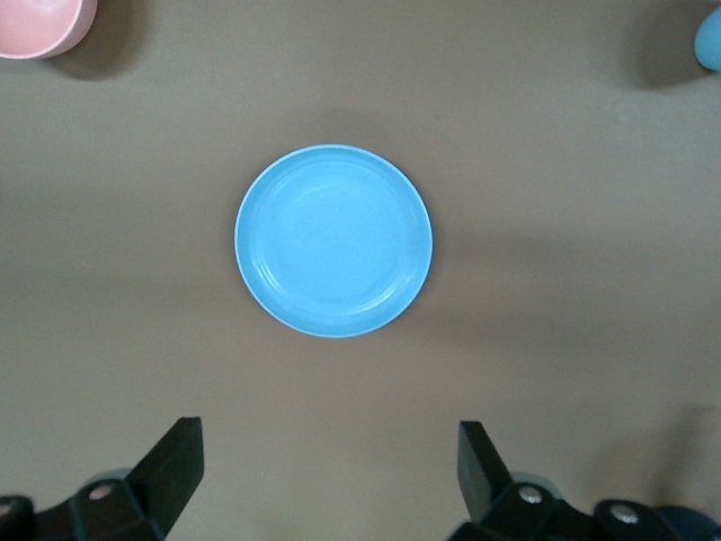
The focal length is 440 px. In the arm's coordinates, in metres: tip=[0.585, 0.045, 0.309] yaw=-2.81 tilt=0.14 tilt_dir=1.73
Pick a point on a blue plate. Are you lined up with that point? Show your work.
Blue plate: at (334, 241)
Going straight down, the gripper lands at: (356, 254)
Error right in the image ≈ -0.024 m
Error up in the image ≈ 0.014 m
Image right, in the arm's axes = (cos(yaw), sin(yaw)) = (cos(-2.81), sin(-2.81)) = (-0.946, -0.326)
Image up, in the arm's axes = (-sin(yaw), cos(yaw)) = (0.326, -0.946)
Move = error right · image right + error up · image up = -0.024 · (-0.946, -0.326) + 0.014 · (0.326, -0.946) = (0.027, -0.005) m
Goal = tip + move = (0.585, 0.045) + (0.027, -0.005) = (0.612, 0.040) m
Distance to move = √(0.027² + (-0.005)²) = 0.027 m
Lined up (within 0.02 m)? 0.027 ≥ 0.02, so no
